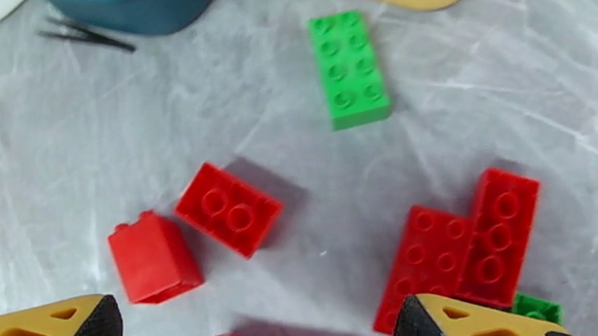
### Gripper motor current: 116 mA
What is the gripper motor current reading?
The gripper motor current is 116 mA.

### How much is the distance from the long green brick located at column 349, row 67 to the thing located at column 229, row 208 in mm? A rough figure will do. Use a full sentence.
The thing located at column 229, row 208 lies at a distance from the long green brick located at column 349, row 67 of about 97 millimetres.

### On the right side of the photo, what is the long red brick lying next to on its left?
It is lying next to another red brick.

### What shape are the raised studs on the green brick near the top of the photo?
Round

### Say how far the cube located at column 155, row 258 is from the table located at column 119, row 118. Answer in mm. A rough figure will do. Use a full sentence.
The distance of the cube located at column 155, row 258 from the table located at column 119, row 118 is about 108 millimetres.

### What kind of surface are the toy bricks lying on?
A shiny grey surface

